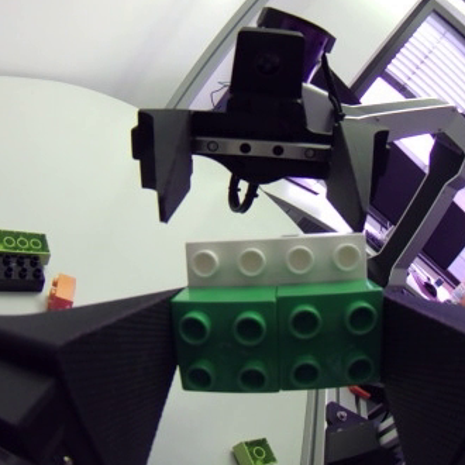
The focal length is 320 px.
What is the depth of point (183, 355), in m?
0.097
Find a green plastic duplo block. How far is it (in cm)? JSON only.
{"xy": [234, 347], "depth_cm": 9.6}
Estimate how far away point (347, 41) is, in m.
2.053
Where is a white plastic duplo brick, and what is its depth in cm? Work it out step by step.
Position in the image: (281, 262)
Endpoints: (186, 266), (366, 255)
Span in the image = √((366 − 186)² + (266 − 255)²) = 180 px
Real span ≈ 6.6 cm
Depth = focal length × real span / span in the image = 320 × 6.6 / 180 = 11.7 cm
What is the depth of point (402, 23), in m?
2.007
